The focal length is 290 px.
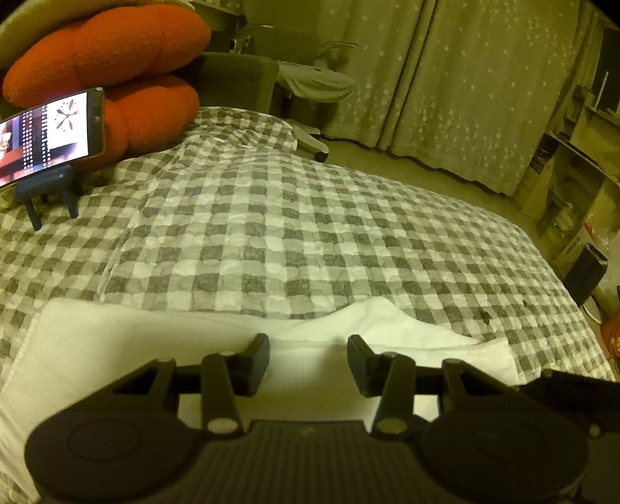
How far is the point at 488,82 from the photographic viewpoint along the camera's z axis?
129.1 centimetres

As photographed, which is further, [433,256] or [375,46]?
[375,46]

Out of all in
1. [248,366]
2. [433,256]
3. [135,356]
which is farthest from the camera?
[433,256]

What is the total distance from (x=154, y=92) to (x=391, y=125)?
163.7 centimetres

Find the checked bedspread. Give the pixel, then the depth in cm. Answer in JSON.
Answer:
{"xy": [310, 217], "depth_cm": 28.6}

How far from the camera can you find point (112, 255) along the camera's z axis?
0.200m

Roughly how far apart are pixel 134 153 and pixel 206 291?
0.280 metres

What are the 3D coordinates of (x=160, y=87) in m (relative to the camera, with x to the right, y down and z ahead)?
(-0.218, -0.276, 0.325)

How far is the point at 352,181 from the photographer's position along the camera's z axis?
374 mm

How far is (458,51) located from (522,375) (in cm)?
191.1

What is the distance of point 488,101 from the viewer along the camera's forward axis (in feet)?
4.527

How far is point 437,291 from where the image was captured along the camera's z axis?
250 mm

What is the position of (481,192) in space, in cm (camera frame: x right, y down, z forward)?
(130.1, -60.3, 180.8)

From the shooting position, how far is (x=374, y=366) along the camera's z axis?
10.4 centimetres

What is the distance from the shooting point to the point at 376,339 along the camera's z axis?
0.185 meters

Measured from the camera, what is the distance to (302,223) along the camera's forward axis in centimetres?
27.4

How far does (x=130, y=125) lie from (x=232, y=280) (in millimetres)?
284

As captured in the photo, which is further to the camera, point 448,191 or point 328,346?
point 448,191
